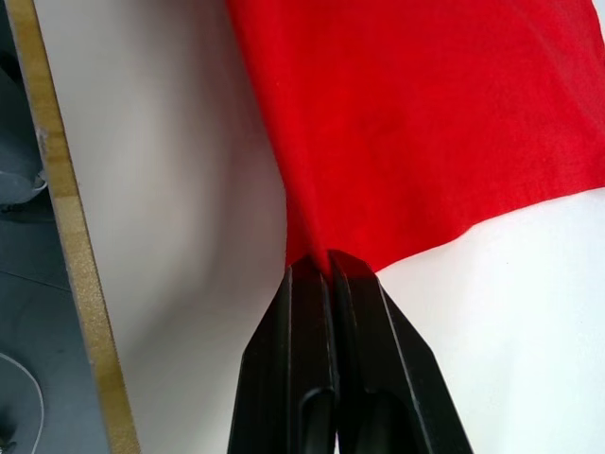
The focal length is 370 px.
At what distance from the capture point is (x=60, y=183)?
0.090 meters

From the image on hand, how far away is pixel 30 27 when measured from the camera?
9.1 centimetres

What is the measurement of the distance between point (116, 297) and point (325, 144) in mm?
70

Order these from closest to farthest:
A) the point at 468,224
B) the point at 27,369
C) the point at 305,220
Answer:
the point at 305,220 → the point at 468,224 → the point at 27,369

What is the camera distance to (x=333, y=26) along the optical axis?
11.9 cm

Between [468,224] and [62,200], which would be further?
[468,224]

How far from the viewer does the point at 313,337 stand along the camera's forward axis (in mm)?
63

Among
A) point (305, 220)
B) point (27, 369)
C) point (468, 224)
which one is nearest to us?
point (305, 220)

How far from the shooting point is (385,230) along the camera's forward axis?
11.9 centimetres

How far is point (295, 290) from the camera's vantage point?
2.85 inches

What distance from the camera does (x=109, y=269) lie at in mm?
90

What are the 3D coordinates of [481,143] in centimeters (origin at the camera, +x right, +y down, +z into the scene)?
(7.2, -3.3, 15.0)

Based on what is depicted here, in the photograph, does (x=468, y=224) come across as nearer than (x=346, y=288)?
No

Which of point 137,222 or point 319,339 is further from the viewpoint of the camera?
point 137,222

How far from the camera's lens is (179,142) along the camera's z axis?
10.1 centimetres

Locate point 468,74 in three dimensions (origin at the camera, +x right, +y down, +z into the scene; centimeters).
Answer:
(6.8, -6.2, 15.3)

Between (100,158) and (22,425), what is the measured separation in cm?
79.1

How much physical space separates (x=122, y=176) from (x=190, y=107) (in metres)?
0.027

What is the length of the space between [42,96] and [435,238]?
12.1 cm

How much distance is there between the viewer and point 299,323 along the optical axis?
65 millimetres

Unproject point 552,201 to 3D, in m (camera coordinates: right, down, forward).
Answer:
(0.117, -0.011, 0.174)

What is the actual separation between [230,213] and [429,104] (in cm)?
8.6

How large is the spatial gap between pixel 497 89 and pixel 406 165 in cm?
7.1
